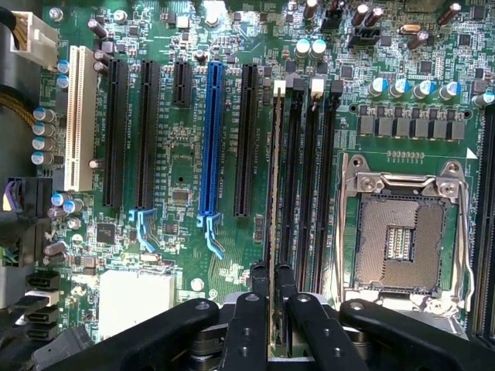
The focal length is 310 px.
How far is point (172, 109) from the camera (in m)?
0.190
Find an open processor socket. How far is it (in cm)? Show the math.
Position in the image: (402, 240)
Opposite edges: (336, 232), (468, 239)
Size in the image = sqrt((468 - 336)^2 + (239 - 232)^2) = 132 px
True size: about 7.7 cm
Distance from the camera = focal length * true size / size in the image = 310 * 7.7 / 132 = 18.1 cm
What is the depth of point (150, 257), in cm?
19.2
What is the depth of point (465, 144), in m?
0.179
